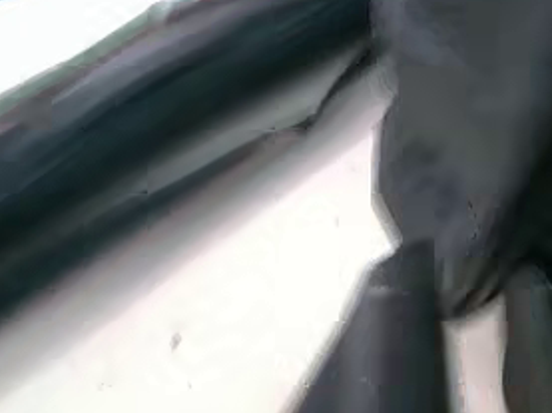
lens-to-point at 347,64 distance:
13.4 inches
the point at 297,106–the point at 32,278 distance:
4.8 inches
depth at the point at 32,278:
12.3 inches
depth of the point at 297,106:
13.1 inches
